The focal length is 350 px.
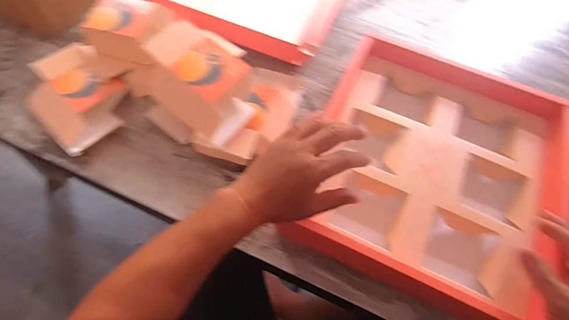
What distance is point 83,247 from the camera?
111.1cm

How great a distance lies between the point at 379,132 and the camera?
548 mm

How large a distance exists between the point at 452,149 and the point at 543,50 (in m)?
0.356

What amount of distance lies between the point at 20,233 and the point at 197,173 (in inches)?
38.22

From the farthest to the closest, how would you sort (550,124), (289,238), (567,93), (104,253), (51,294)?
(104,253), (51,294), (567,93), (550,124), (289,238)

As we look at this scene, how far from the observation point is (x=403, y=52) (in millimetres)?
602

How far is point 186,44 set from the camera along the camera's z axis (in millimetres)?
500

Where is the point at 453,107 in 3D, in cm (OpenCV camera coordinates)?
(25.7, -8.1, 58.8)

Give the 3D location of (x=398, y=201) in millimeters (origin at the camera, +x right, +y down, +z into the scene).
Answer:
(150, 56, 498)

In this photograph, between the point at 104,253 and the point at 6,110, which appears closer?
the point at 6,110

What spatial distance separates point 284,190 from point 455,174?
286 millimetres

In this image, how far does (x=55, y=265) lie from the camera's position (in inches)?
41.07

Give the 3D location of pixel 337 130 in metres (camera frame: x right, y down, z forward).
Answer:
(0.055, -0.031, 0.394)

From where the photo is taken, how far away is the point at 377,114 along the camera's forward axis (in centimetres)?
55.8

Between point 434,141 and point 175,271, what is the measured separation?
16.05 inches

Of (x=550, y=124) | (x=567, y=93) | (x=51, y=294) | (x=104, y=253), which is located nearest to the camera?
(x=550, y=124)

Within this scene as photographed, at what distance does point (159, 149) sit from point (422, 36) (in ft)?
1.744

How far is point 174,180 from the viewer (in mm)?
490

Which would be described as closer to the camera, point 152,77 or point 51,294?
point 152,77

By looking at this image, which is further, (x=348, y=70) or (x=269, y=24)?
(x=269, y=24)

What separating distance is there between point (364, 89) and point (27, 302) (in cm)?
114.4

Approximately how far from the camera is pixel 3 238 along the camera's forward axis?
3.459 feet

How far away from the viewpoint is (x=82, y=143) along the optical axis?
1.548ft
